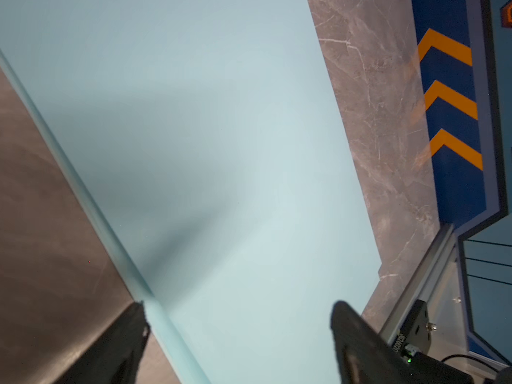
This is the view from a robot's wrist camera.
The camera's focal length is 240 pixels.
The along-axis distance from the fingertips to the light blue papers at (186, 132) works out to 2.8 inches.
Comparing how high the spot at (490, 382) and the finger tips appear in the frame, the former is lower.
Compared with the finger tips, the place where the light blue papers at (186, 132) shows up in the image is higher.
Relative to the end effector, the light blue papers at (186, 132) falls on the left.
